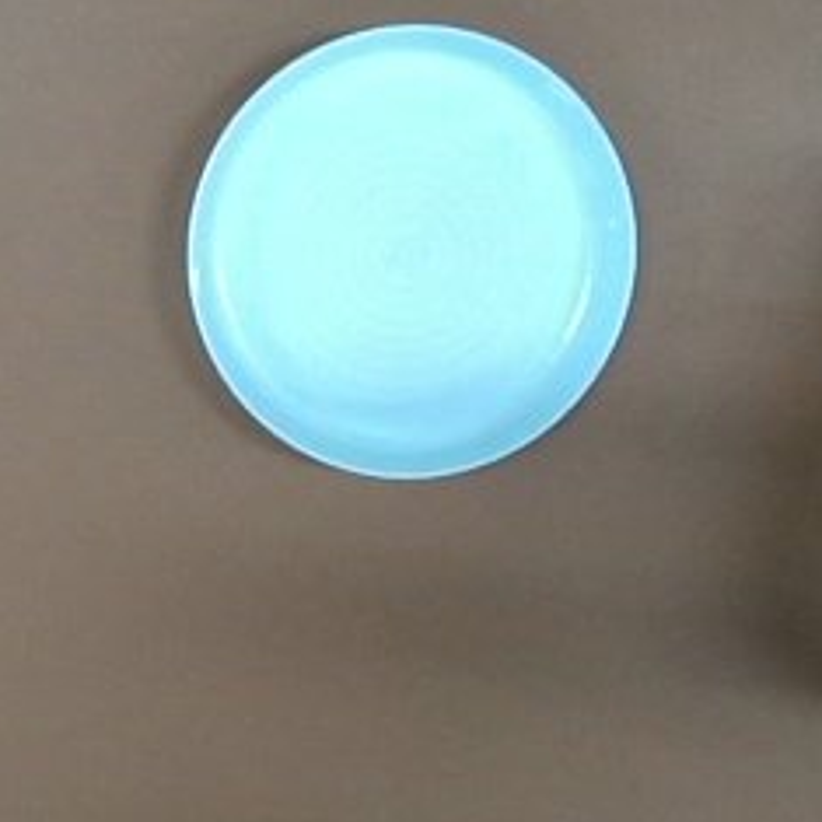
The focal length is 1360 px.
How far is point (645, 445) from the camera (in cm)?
59.7
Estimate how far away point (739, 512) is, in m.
0.604
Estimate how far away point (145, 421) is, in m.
0.582
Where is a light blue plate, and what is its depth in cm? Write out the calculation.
Pixel: (414, 222)
Opposite edges: (412, 26), (412, 477)
Size in pixels = 477 - 26 = 451 px
Actual size: about 18.7 cm
Distance from the camera = focal length * actual size / size in pixels = 1360 * 18.7 / 451 = 56.4 cm
